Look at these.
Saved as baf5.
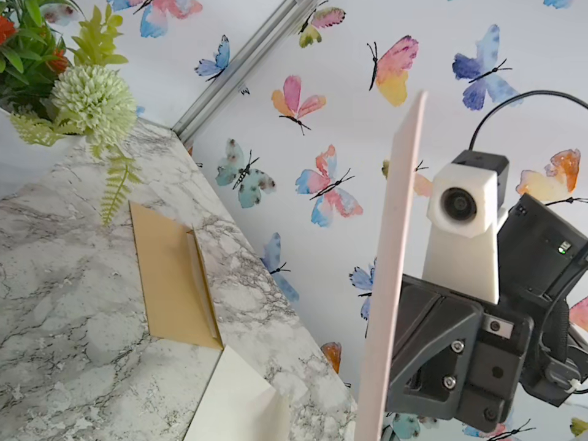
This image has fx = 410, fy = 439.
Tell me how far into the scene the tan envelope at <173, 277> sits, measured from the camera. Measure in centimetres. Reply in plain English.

The camera is 60.8 cm from the tan envelope at <173, 277>.

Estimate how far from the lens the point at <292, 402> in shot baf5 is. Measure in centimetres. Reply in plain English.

62.4 cm, roughly.

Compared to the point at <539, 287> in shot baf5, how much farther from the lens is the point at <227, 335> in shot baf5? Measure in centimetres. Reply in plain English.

Roughly 36.4 cm.

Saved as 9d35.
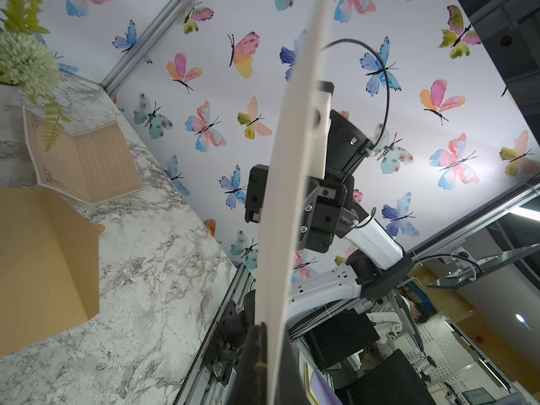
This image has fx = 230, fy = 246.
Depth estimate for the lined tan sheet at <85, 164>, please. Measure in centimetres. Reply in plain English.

Approximately 48.5 cm.

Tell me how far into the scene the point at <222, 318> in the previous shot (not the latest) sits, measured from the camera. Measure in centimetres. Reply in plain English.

It's 63.2 cm away.

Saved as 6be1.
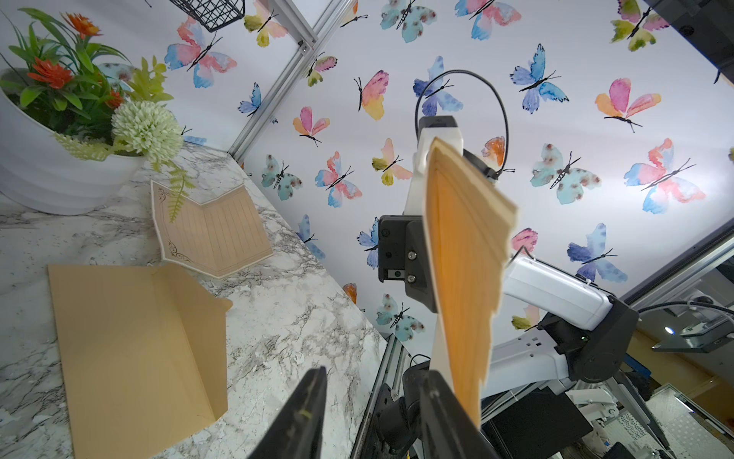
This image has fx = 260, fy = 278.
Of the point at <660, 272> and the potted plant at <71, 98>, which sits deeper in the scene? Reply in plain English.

Looks like the point at <660, 272>.

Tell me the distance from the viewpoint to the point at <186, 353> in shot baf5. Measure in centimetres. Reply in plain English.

About 52.9 cm.

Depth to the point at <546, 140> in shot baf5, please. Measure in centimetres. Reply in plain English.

It's roughly 68.6 cm from the lens.

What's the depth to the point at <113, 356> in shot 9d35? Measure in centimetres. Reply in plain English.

Roughly 32.4 cm.

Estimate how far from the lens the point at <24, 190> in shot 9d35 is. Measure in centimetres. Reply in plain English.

It's roughly 34.8 cm from the lens.

